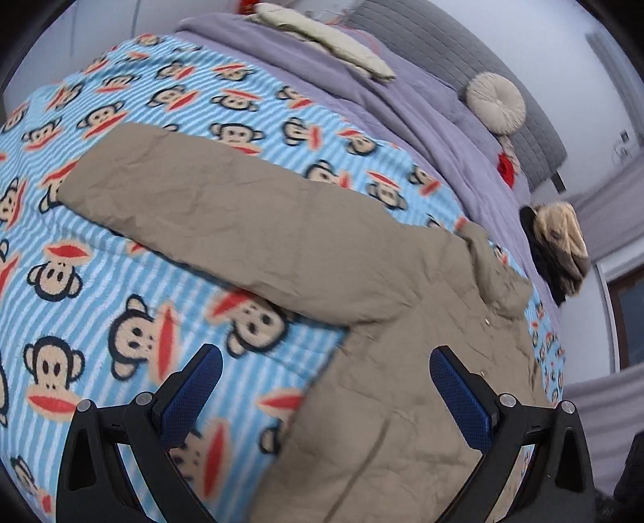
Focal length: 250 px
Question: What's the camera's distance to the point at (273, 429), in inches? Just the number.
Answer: 7.1

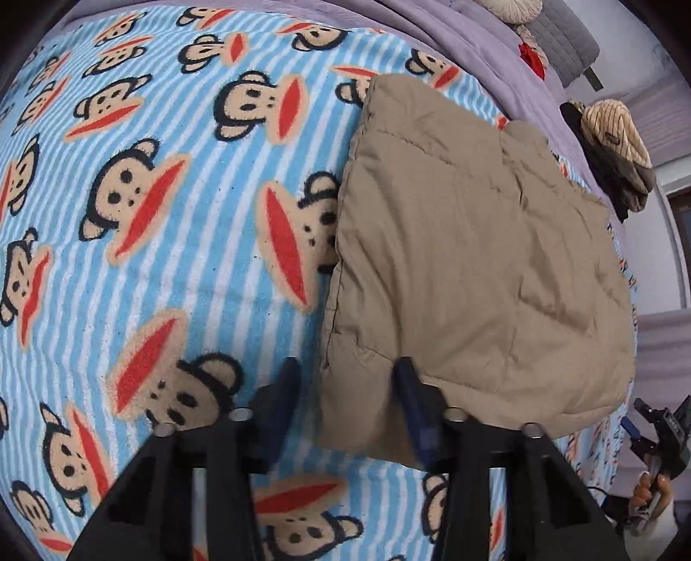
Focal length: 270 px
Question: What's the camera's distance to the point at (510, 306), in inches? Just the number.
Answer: 5.3

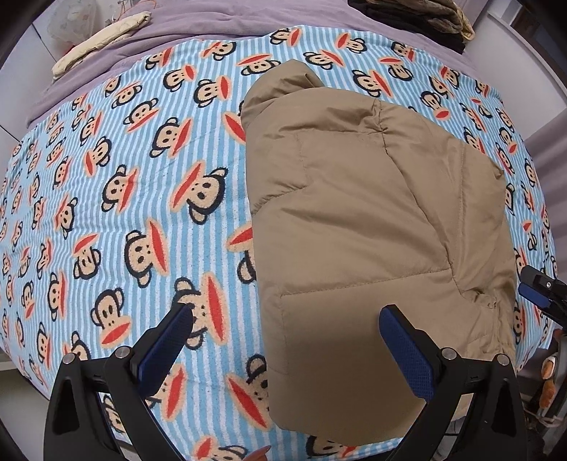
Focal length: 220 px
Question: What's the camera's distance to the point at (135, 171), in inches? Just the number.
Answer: 11.0

